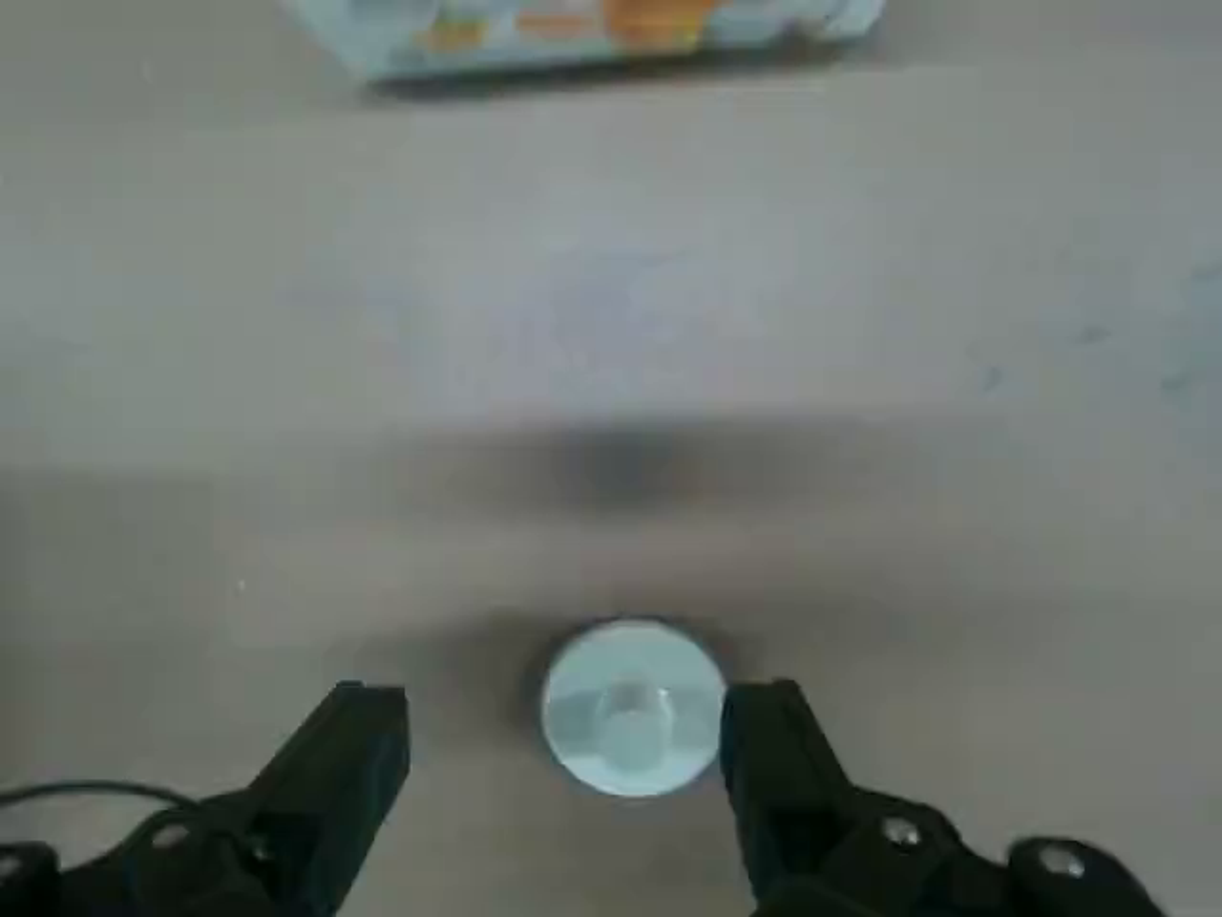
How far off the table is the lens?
The camera is at 24 cm.
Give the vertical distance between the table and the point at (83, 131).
It's 0 cm up.
